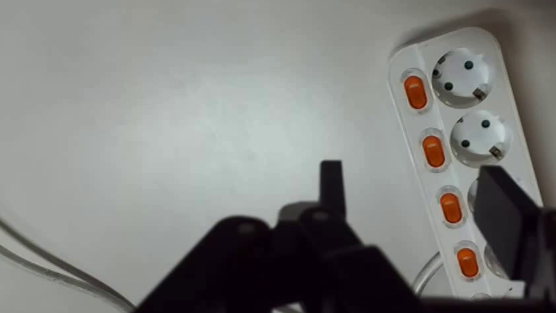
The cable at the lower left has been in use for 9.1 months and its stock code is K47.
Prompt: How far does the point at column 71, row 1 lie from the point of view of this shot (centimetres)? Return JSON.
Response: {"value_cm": 38.0}

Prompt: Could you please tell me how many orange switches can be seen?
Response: Four orange switches

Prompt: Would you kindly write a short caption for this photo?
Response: A white power strip lies on a pale surface beside a dark gripper.

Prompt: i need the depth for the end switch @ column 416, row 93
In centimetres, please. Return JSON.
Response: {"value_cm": 30.9}

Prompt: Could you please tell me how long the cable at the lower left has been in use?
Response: The cable has been in use for 9.1 months.

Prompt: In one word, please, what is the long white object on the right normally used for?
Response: Powering

